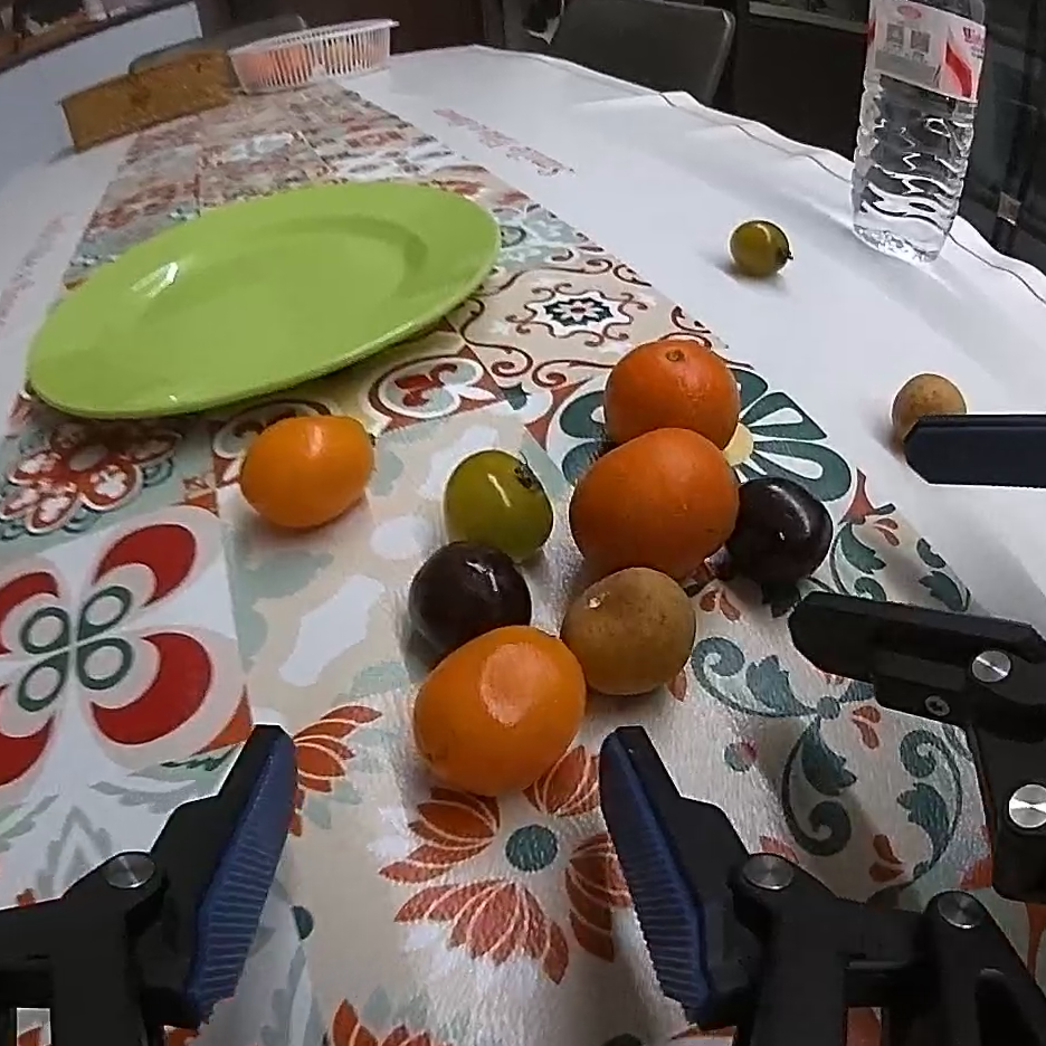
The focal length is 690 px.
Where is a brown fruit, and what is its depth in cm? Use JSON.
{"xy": [627, 630], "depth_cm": 13.1}
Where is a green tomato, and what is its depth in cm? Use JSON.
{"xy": [496, 500], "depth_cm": 16.0}
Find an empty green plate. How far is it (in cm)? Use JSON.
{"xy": [264, 297], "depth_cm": 28.6}
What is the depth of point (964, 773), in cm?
12.0
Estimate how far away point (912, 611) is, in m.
0.10
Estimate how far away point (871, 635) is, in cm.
11.0
